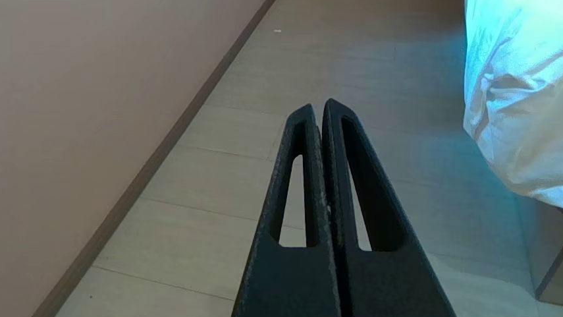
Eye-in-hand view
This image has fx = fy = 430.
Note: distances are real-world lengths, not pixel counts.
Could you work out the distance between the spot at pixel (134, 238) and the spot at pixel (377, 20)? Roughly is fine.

51 inches

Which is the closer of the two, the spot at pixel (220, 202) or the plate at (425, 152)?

no plate in this image

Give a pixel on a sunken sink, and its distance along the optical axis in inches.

not in view

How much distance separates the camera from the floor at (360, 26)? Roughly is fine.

67 inches

